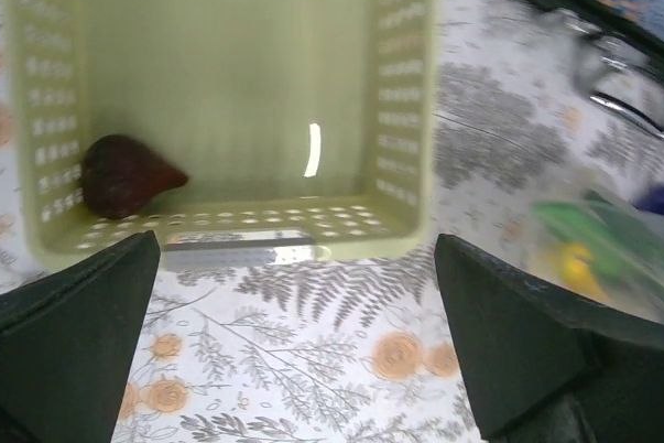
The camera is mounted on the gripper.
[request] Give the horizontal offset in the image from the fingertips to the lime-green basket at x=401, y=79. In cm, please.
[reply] It comes to 6.2 centimetres to the right.
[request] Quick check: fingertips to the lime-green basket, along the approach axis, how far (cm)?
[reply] 15.1 centimetres.
